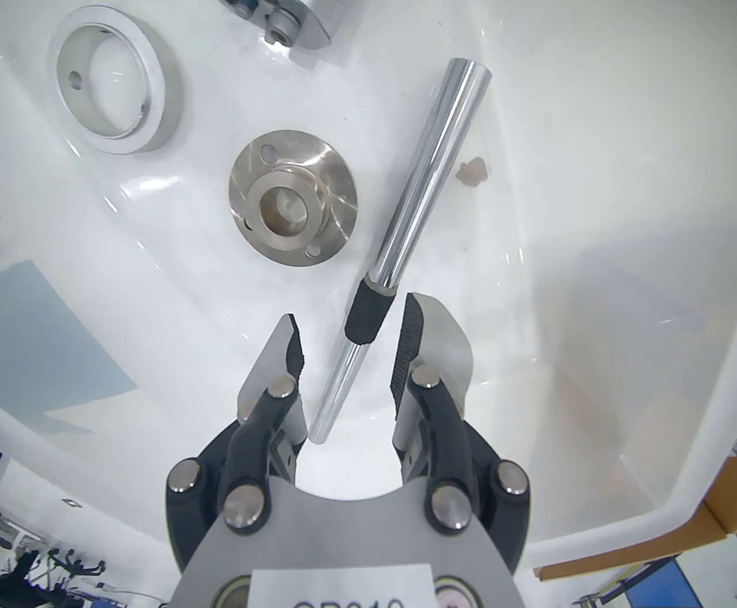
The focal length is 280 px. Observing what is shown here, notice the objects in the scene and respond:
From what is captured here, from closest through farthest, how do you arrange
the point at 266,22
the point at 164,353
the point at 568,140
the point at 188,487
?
the point at 188,487 → the point at 266,22 → the point at 568,140 → the point at 164,353

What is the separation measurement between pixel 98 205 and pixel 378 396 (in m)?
0.20

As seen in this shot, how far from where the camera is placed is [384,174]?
0.424 feet

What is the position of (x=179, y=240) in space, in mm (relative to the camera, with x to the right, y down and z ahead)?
(-97, -32, 146)

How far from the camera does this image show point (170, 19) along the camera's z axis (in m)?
0.10

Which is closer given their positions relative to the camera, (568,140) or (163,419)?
(568,140)

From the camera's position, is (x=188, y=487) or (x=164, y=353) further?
(x=164, y=353)

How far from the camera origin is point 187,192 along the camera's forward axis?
0.13 metres

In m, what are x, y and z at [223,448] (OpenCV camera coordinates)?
(-0.038, 0.040, 0.074)

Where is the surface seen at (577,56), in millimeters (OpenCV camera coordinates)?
(85, -96, 97)

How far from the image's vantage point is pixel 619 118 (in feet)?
0.35

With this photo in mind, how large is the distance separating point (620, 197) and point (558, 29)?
7.9cm

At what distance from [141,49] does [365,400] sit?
226 millimetres

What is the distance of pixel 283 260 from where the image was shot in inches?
5.47

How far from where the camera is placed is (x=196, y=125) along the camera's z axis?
11.7cm

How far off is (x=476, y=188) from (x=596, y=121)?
0.182ft

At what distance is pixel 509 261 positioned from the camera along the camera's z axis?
151 millimetres

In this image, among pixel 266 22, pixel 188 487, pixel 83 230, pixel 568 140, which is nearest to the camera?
pixel 188 487

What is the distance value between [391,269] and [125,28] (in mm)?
147

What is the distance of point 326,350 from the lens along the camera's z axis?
187 mm

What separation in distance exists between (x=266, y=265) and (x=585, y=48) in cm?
17.2

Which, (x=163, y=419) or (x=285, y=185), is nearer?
(x=285, y=185)

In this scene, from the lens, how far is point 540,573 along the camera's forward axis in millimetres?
252
